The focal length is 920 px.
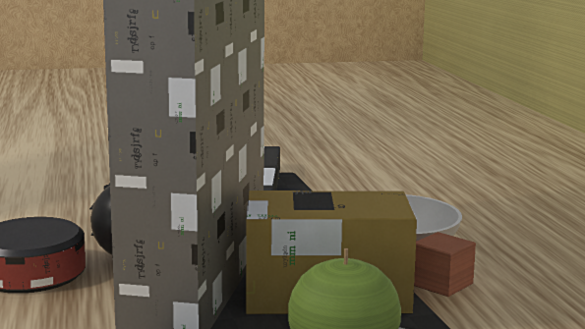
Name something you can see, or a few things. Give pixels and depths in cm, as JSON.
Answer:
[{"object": "can", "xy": [29, 254], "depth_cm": 70.0}, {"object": "block", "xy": [443, 263], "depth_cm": 70.4}, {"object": "box", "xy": [321, 236], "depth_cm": 65.8}]

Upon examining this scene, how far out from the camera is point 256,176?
763mm

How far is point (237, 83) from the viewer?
68.1 centimetres

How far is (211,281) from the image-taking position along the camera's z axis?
64.5 cm

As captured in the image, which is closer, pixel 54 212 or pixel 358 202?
pixel 358 202

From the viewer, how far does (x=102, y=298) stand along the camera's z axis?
0.703 m

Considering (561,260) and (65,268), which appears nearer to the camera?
(65,268)

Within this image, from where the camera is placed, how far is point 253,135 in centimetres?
74.3

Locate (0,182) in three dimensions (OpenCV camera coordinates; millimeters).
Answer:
(-309, 19, 988)

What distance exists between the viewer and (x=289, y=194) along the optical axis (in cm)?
70.7

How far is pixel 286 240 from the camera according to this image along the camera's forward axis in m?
0.659

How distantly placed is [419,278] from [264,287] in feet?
0.429

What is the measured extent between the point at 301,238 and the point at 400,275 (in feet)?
0.254

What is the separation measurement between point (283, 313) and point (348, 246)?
0.069 m

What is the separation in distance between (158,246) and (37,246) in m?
0.145

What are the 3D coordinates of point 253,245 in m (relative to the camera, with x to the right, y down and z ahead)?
(-0.028, 0.057, 0.659)

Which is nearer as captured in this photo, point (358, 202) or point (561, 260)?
point (358, 202)

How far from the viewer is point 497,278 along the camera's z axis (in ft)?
2.445
